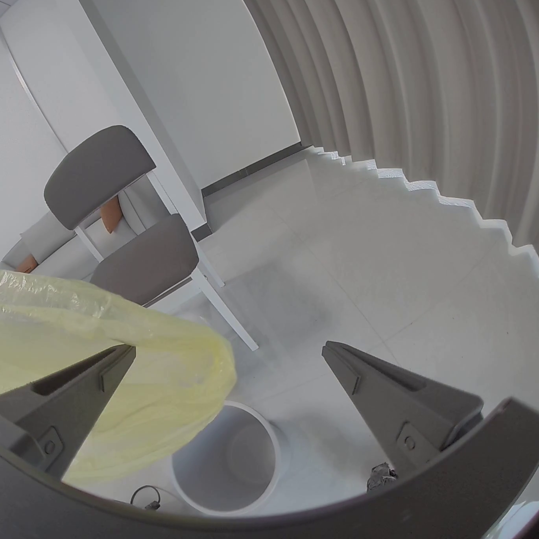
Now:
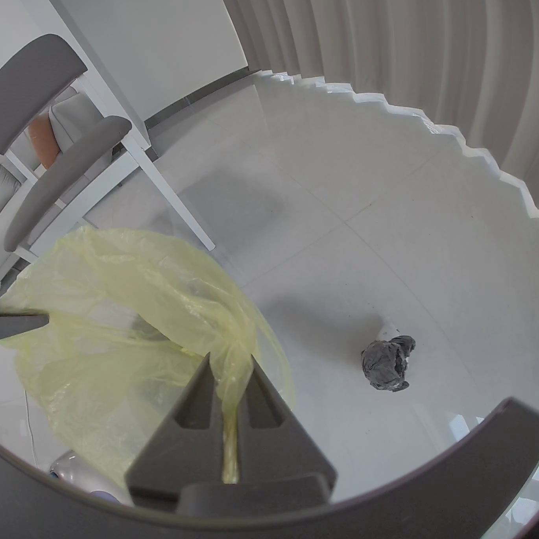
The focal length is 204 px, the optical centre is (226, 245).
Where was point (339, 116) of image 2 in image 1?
[390, 211]
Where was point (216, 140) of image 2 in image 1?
[269, 226]
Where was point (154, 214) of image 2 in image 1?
[203, 296]
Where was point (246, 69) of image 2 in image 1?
[299, 144]
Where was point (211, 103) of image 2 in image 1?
[265, 179]
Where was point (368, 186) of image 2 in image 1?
[412, 301]
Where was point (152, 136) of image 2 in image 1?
[208, 204]
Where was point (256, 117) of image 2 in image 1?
[308, 205]
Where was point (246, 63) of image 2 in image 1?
[299, 139]
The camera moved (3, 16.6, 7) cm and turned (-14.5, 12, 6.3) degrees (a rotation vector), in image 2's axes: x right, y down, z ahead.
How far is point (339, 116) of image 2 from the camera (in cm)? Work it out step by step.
Same point in image 1: (390, 211)
Lens distortion: too large to triangulate
Estimated depth ≈ 81.5 cm
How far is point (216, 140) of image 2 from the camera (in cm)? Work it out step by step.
Same point in image 1: (269, 226)
Lens distortion: too large to triangulate
Estimated depth ≈ 106.2 cm
